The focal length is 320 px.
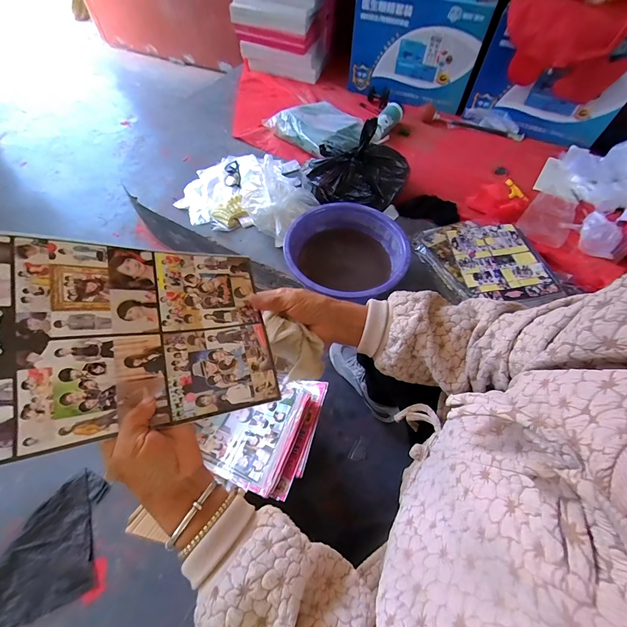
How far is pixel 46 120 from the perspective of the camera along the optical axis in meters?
1.480

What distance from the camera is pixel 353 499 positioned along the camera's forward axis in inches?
27.04

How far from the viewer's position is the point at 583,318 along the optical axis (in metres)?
0.227

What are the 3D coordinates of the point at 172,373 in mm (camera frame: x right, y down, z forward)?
(-142, 60, 319)

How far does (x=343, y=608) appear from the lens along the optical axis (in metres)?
0.252

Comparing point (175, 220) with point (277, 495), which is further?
point (175, 220)

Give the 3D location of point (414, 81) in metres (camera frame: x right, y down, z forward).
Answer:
(0.396, -0.910, 1.245)

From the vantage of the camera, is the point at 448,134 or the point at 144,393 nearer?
the point at 144,393

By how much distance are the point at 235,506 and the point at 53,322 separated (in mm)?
228

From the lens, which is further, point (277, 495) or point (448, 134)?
point (448, 134)

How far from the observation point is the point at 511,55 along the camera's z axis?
1.166 metres

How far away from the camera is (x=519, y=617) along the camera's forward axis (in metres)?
0.153

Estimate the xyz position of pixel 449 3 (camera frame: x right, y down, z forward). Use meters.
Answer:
(0.498, -1.139, 1.163)

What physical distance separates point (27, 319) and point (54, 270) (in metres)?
0.047

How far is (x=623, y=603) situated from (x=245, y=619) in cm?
22.6

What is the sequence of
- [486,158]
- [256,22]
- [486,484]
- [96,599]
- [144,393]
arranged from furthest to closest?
[256,22] > [486,158] > [96,599] > [144,393] > [486,484]

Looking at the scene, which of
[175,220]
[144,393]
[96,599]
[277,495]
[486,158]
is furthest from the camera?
[486,158]

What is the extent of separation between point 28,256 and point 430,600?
1.306 ft

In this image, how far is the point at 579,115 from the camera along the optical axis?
1201 millimetres

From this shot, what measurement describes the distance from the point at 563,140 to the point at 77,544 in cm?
192.0

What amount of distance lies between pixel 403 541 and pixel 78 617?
29.66 inches

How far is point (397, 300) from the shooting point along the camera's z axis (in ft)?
1.275

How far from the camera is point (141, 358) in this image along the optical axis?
0.307 m
